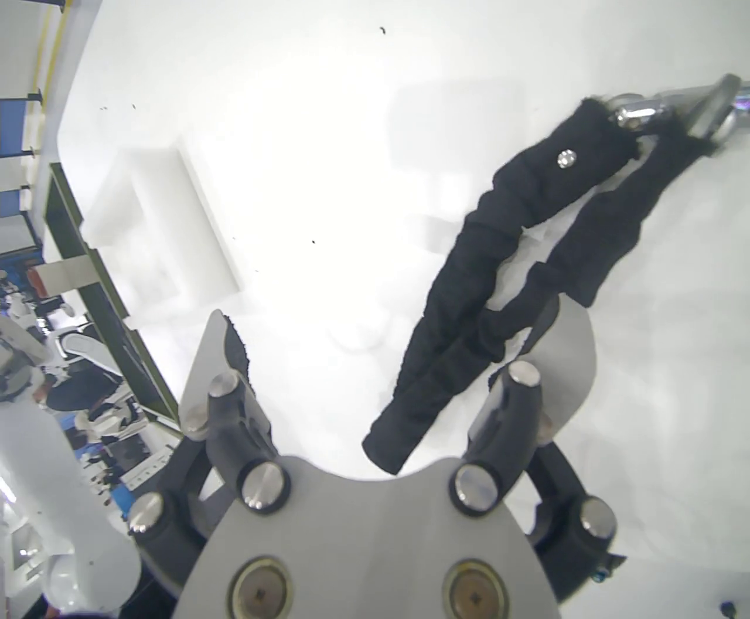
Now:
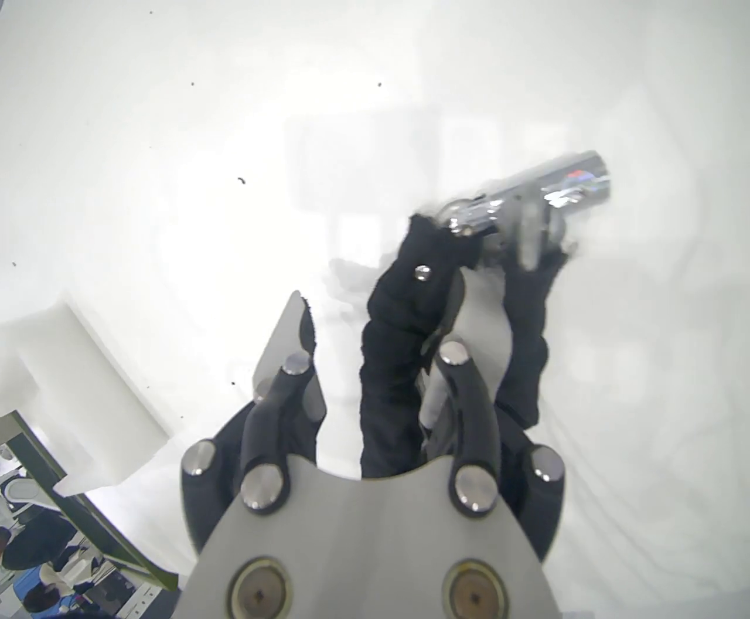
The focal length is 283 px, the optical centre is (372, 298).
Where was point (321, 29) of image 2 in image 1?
out of view
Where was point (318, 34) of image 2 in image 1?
out of view
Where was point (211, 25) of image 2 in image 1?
out of view
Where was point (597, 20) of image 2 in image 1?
out of view
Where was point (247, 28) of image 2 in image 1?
out of view
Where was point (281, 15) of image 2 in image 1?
out of view
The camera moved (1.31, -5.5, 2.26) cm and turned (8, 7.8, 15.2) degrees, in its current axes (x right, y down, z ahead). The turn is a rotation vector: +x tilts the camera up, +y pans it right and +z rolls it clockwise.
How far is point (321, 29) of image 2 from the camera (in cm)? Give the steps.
In image 1: out of view, so can't triangulate
Depth ≈ 11.5 cm
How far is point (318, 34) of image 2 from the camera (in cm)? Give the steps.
In image 1: out of view, so can't triangulate
Depth ≈ 11.6 cm
